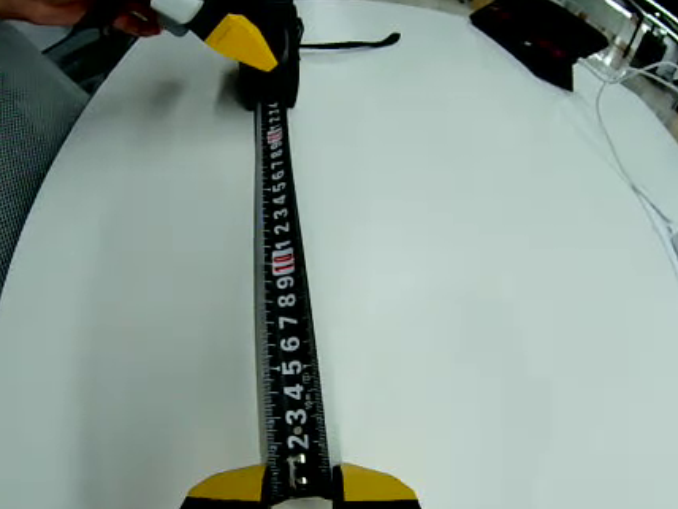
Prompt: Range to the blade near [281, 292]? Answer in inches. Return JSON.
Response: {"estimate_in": 5.8}

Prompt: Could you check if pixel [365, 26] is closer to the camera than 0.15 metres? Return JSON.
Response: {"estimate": false}

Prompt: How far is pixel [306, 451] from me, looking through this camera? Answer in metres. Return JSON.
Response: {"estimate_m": 0.103}

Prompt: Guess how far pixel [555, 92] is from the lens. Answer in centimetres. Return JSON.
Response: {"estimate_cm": 34.8}

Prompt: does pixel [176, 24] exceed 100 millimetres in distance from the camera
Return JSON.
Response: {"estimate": true}

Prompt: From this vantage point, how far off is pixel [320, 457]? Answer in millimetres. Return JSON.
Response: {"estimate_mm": 102}

